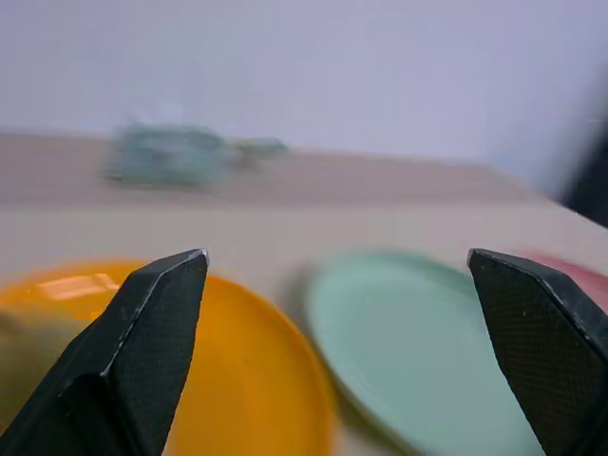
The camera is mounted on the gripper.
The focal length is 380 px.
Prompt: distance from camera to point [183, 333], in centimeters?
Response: 8.3cm

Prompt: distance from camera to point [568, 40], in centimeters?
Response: 78.7cm

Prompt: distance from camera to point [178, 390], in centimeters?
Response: 7.9cm

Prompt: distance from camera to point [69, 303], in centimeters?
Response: 21.7cm

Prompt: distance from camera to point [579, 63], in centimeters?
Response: 83.5cm

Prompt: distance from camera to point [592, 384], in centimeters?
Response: 6.0cm

